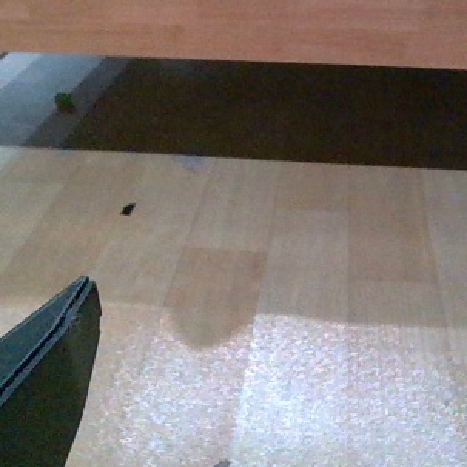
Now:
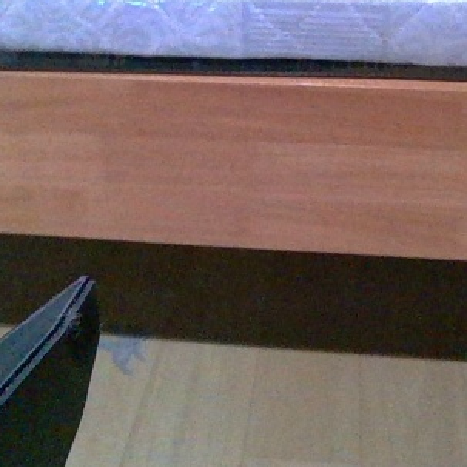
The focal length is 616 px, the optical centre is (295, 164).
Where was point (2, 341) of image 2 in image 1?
on the gripper
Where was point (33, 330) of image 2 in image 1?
on the gripper
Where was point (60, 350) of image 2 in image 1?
on the gripper
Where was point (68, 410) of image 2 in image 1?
on the gripper
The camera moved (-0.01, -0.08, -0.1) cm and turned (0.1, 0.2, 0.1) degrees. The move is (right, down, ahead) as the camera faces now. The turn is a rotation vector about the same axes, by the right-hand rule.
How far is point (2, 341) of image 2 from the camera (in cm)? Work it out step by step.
In image 1: it moves with the camera, so can't triangulate
Depth ≈ 8.2 cm
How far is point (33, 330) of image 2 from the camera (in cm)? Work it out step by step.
In image 1: it moves with the camera, so can't triangulate
Depth ≈ 8.4 cm
